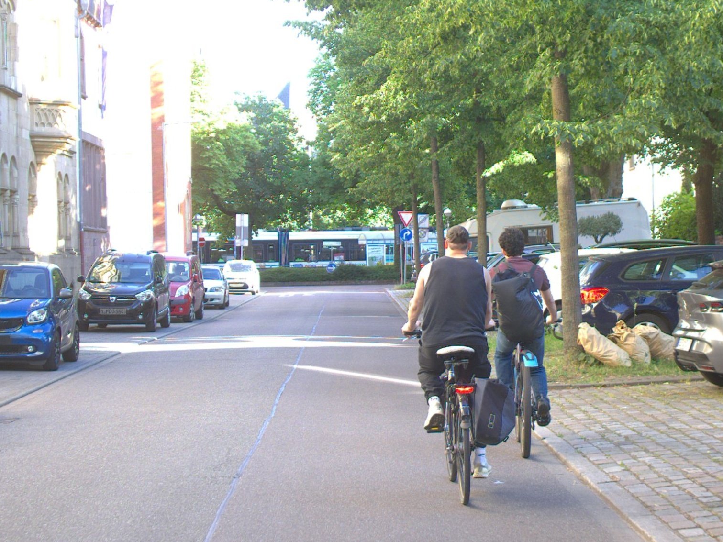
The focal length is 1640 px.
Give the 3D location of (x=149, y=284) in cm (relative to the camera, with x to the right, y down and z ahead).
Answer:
(-469, 30, 3630)

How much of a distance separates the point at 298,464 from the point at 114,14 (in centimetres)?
4027

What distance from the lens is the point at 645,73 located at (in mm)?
16130

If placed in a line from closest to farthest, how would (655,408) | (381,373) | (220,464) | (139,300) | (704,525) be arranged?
(704,525) → (220,464) → (655,408) → (381,373) → (139,300)

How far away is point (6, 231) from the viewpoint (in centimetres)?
3520

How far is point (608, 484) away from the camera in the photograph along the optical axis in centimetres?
1133

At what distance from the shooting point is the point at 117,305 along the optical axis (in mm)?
35581

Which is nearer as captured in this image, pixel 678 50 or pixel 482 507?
pixel 482 507

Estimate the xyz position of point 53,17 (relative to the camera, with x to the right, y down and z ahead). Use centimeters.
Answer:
(-750, -614, 3990)

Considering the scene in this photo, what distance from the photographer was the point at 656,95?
1622cm

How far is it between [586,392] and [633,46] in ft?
13.0

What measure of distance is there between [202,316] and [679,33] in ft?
90.1

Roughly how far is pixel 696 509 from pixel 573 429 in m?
5.05

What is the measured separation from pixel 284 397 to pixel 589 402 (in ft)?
11.6

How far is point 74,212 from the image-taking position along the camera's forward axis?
149ft

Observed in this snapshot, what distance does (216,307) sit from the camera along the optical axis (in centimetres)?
4546

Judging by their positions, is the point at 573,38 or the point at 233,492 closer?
the point at 233,492

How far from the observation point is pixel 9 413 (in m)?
18.0

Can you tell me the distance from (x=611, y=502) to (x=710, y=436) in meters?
3.20

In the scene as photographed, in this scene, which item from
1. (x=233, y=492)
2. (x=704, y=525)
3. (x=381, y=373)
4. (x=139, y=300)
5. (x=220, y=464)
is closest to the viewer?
(x=704, y=525)

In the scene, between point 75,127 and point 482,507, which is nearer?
point 482,507

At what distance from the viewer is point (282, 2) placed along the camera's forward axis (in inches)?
752

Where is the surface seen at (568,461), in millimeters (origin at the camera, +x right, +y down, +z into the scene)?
(1628, 1491, 12910)
